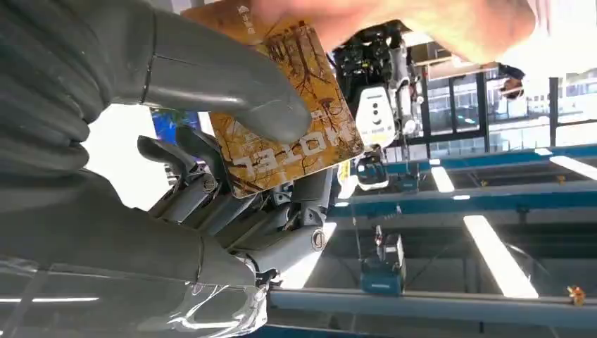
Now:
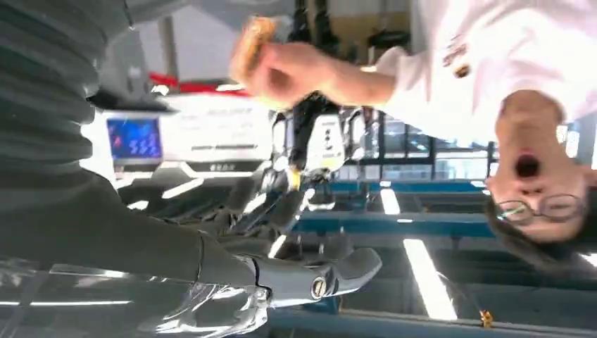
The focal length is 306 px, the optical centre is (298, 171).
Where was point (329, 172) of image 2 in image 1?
[380, 148]
